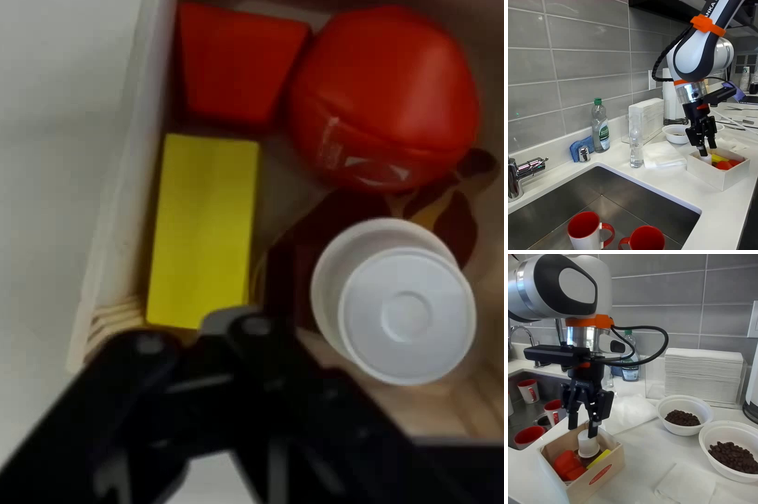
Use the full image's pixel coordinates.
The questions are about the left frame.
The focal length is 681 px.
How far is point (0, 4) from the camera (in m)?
0.250
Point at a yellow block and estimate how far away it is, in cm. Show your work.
Pixel: (205, 232)
Opposite edges: (195, 329), (211, 137)
Apparent size = sqrt((211 - 195)^2 + (329 - 137)^2) = 193 px
Real size: about 6.0 cm
Distance from the camera = focal length * real size / apparent size = 681 * 6.0 / 193 = 21.2 cm
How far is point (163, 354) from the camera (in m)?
0.113
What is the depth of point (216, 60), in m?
0.204
